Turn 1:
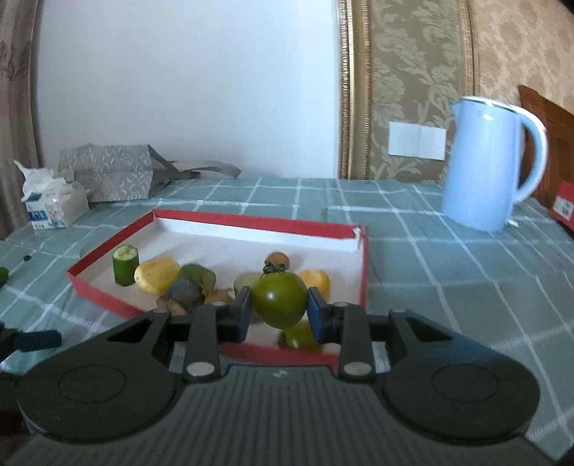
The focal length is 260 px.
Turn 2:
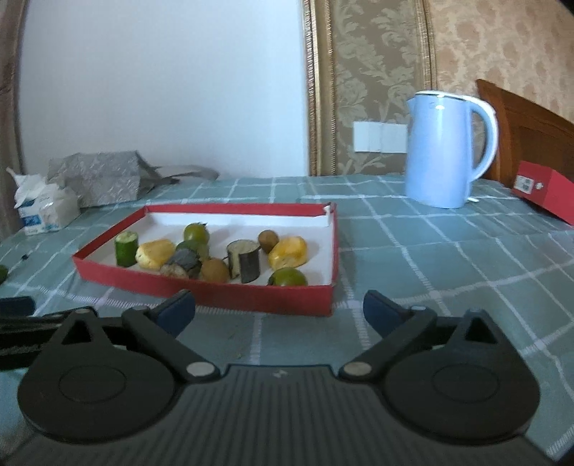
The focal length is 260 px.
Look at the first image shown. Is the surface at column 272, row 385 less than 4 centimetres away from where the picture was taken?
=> No
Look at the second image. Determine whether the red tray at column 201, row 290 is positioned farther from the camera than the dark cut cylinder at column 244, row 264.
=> No
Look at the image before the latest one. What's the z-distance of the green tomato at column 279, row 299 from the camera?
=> 13 centimetres
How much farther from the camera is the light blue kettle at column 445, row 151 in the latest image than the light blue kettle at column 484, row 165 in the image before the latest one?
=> 8 centimetres
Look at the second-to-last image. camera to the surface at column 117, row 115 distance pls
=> 75 centimetres
